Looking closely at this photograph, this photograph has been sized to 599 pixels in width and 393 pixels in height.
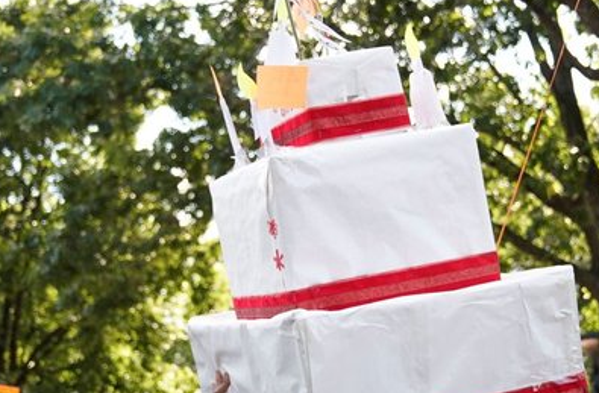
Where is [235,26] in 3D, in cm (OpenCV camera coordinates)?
(-66, -176, 1762)

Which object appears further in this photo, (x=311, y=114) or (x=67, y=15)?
(x=67, y=15)

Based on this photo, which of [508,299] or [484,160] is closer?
[508,299]

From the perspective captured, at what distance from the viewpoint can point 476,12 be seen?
1799 centimetres

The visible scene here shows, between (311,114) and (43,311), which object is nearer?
(311,114)

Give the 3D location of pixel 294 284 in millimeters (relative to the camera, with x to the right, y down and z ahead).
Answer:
(-10, 184, 3521)

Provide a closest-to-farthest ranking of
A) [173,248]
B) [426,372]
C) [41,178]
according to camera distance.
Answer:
[426,372]
[173,248]
[41,178]

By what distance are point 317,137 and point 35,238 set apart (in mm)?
18872

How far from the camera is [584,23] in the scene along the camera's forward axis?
729 inches

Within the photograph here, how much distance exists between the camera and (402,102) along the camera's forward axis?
3.75 metres

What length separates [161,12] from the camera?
18.0 meters

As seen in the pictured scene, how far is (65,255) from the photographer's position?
20.9 m

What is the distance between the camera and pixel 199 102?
17.4 m

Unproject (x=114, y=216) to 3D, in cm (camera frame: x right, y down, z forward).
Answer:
(-231, 25, 2105)

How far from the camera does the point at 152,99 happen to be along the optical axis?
18867mm

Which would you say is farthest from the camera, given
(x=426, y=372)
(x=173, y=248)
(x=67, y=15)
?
(x=173, y=248)

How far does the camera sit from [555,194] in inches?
875

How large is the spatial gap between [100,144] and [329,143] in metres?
16.4

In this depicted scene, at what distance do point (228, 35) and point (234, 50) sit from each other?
1.34ft

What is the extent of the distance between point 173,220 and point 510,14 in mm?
5076

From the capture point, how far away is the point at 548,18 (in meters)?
16.8

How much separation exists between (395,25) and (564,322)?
1411 cm

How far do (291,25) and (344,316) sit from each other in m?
0.83
